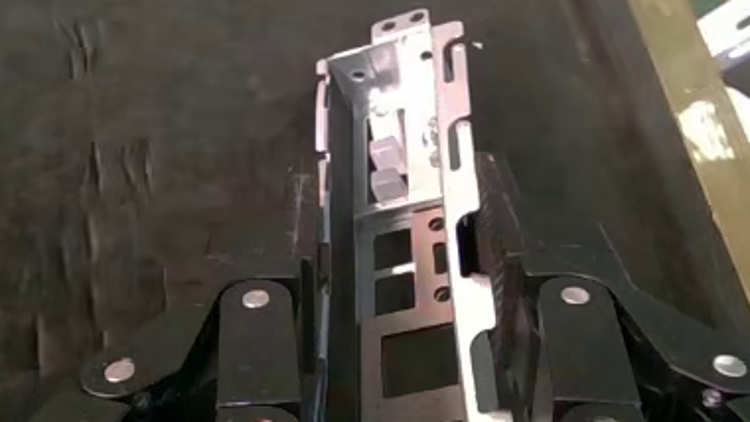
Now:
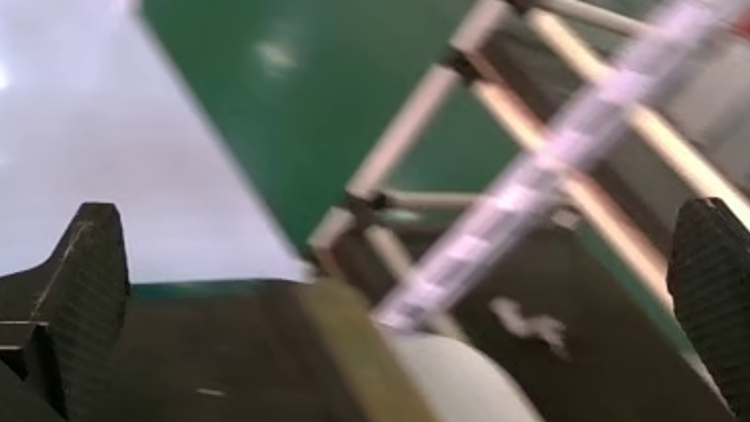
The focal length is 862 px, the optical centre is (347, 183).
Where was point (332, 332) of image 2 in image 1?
[644, 18]
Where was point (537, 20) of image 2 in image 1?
out of view
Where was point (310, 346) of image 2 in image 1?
[615, 29]
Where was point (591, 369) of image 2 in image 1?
out of view
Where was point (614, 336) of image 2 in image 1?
out of view
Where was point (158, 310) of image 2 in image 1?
out of view
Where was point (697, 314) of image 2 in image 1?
on the gripper
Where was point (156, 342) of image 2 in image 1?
out of view
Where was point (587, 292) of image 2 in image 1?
out of view
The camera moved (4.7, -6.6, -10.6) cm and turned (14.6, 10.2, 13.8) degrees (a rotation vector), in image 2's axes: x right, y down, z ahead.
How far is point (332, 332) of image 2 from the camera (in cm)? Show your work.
Same point in image 1: (644, 18)
Lens distortion: small
Corrected for the turn = (644, 18) rotated by (-14.6, -10.2, -13.8) degrees = (458, 196)
Parallax in y = 196 - 332 = -136 px
Pixels from centre = 196 - 183 = 13 px
Depth = (focal length × move down - pixels from centre × move ahead) / parallax = (862 × (-6.6) - 13 × (-10.6)) / (-136) = (-5689.2 - (-137.8)) / (-136) = -5551.4 / (-136) = 40.8 cm
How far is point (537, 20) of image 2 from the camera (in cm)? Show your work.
Same point in image 1: out of view, so can't triangulate
Depth by eye ≈ 102.1 cm
